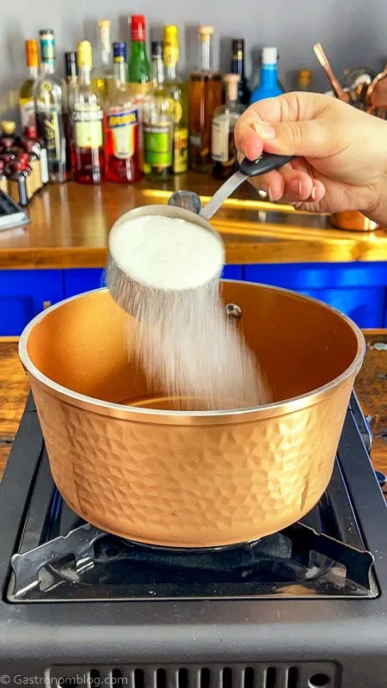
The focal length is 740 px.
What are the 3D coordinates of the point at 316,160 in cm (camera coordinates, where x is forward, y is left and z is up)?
(90, -15, 22)

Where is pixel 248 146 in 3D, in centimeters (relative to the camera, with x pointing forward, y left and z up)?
(73, -5, 20)

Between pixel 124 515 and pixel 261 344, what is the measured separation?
0.27 metres

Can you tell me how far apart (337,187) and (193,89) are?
1.06 m

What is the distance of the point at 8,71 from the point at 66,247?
0.77 meters

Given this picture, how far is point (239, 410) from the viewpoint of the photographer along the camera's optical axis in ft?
1.51

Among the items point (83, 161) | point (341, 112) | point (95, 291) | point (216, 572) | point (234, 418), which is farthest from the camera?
point (83, 161)

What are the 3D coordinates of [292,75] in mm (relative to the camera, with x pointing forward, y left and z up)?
(1985, -267, 721)

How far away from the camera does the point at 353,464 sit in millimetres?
672

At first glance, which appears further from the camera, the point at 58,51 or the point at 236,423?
the point at 58,51

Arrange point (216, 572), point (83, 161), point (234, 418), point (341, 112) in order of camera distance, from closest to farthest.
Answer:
point (234, 418) → point (216, 572) → point (341, 112) → point (83, 161)

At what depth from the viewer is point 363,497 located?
622 millimetres

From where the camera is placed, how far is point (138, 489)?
1.65 feet

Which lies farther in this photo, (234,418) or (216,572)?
(216,572)

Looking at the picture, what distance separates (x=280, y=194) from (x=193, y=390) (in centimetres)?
35

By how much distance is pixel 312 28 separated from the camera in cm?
193

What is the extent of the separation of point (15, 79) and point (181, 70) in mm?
439

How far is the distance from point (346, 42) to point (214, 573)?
175 cm

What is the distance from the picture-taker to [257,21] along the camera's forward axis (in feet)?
6.30

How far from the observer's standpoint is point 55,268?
146cm

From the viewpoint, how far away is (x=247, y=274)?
4.99 ft

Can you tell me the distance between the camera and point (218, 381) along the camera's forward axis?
68 cm

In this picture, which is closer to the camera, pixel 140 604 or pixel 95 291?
pixel 140 604
